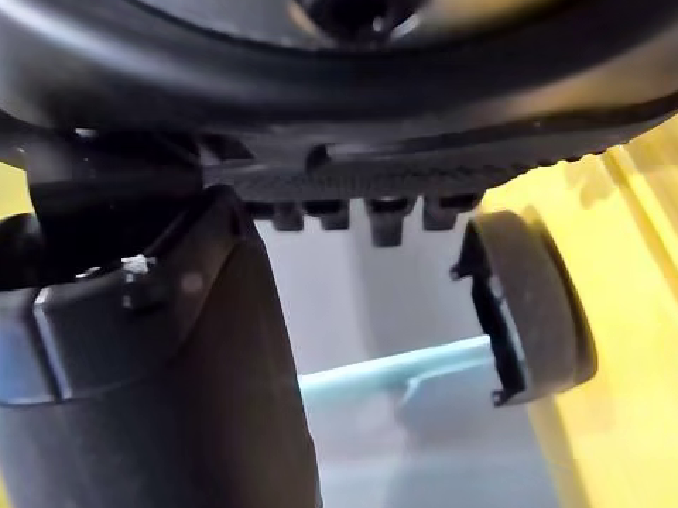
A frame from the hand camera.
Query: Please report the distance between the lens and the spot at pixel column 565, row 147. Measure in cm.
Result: 7.3 centimeters
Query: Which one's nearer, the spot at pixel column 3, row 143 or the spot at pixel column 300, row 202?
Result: the spot at pixel column 3, row 143
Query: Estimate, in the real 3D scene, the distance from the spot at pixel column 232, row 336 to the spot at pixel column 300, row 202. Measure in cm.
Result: 3.9 centimeters
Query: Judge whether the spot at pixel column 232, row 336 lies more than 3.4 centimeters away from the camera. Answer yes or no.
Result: yes
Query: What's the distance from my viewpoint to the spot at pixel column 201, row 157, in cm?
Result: 6.9 centimeters
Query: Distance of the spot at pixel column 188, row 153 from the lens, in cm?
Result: 6.7 centimeters
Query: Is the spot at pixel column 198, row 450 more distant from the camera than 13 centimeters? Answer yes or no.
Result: no
